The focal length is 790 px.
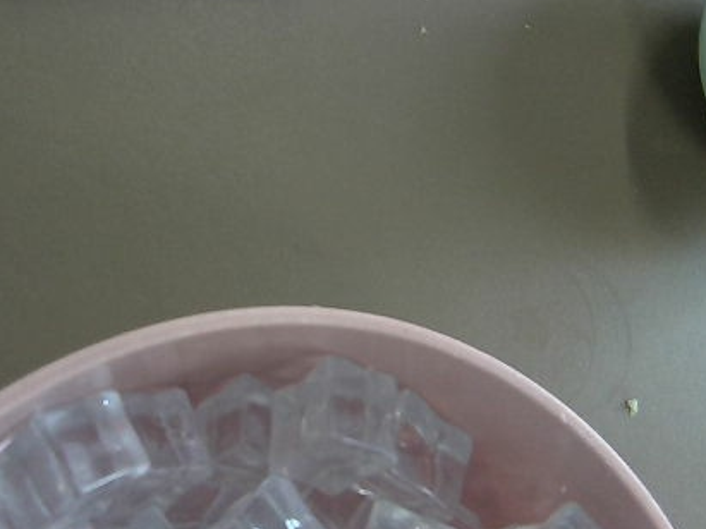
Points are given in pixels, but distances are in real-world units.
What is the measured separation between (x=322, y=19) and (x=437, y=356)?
0.16 meters

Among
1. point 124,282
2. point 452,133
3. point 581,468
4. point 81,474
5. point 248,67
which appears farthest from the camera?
point 452,133

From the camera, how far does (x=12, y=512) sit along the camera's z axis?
0.518 feet

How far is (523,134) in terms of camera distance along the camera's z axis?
304 mm

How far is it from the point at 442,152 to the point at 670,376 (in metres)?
0.12

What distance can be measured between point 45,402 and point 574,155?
8.96 inches

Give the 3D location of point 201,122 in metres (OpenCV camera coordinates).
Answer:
(-0.049, -0.046, 0.255)

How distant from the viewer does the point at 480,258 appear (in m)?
0.29

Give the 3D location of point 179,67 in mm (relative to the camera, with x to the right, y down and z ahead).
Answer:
(-57, -65, 255)

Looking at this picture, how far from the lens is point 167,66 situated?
253mm

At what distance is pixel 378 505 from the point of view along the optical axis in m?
0.19

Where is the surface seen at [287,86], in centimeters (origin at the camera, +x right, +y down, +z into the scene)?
(-2.2, -6.1, 26.9)

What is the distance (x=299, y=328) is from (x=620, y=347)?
0.610 feet

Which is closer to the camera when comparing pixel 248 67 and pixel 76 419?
pixel 76 419

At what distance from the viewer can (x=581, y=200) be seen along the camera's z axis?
310 mm

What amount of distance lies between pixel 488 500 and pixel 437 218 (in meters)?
0.11

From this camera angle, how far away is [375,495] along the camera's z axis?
0.19 metres

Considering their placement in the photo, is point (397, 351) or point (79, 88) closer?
point (397, 351)

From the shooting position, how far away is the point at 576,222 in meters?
0.31

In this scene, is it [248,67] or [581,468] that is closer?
[581,468]

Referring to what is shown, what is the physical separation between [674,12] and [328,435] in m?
0.26

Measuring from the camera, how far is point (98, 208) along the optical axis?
0.780ft

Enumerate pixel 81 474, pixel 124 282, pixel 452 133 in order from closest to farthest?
pixel 81 474
pixel 124 282
pixel 452 133
